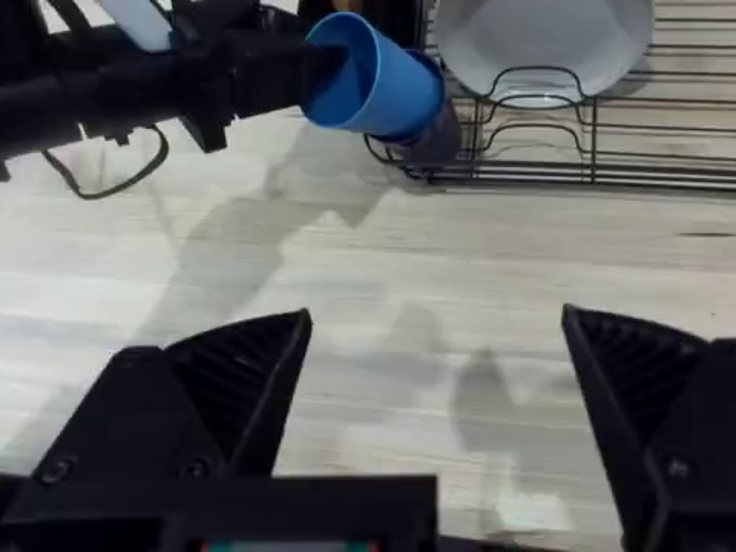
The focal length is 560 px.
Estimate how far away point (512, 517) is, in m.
0.481
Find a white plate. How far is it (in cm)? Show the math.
Location: (580, 36)
Edges: (440, 54), (643, 54)
Size in the image = 643 − 440 = 203 px
True size ≈ 17.1 cm
Distance from the camera = focal length × true size ÷ size in the image = 560 × 17.1 ÷ 203 = 47.2 cm
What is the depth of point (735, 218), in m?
0.498
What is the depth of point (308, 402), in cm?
52.1
